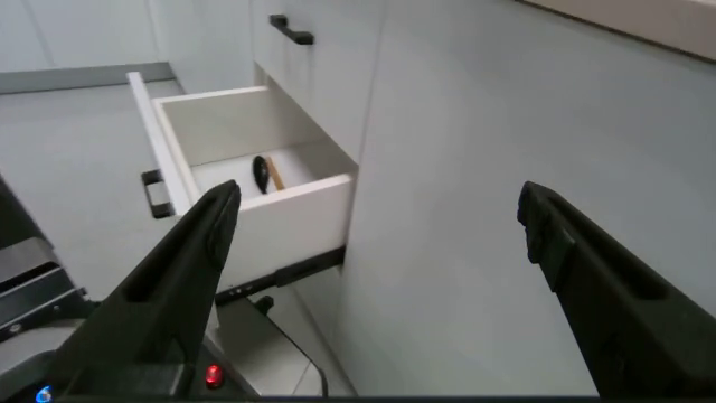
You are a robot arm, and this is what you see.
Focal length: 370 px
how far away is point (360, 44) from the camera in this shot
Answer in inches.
It's roughly 14.8 in from the lens.

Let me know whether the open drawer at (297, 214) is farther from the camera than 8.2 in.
Yes

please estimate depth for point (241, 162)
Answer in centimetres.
It's about 71.0 cm away.

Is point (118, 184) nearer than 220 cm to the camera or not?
Yes

